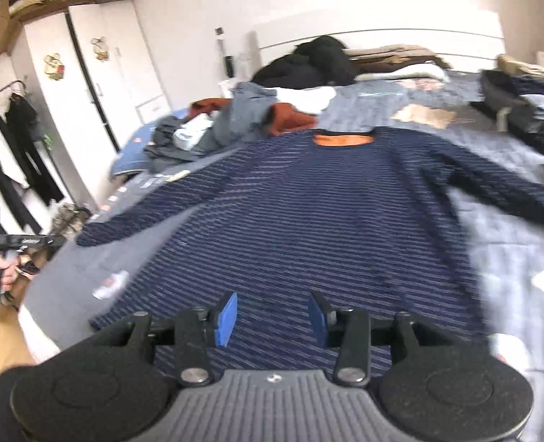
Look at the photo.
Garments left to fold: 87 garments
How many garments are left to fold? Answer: There are 87 garments left to fold.
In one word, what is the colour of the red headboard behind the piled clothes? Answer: White
Checking: how far is the spot at (455,312) from the white wardrobe located at (86,82)? Answer: My estimate is 2398 mm.
Say which is more distant from the camera: the spot at (327,167) or the spot at (69,177). Answer: The spot at (69,177) is further.
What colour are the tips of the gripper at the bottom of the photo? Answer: The tips of the gripper are blue.
For my depth test, please say which of the spot at (69,212) and the spot at (55,189) is the farther object. Answer: That would be the spot at (69,212).
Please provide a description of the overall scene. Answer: The photo shows a bedroom in which a long-sleeved garment is spread out on a bed, with other clothes piled around it. A cabinet with ornate handles stands to the left, and dark clothing hangs beside it. A black gripper is visible at the bottom of the view.
Which sits closer to the camera, the navy sweater located at (312,226) or the white wardrobe located at (86,82), in this frame? Answer: Looks like the navy sweater.
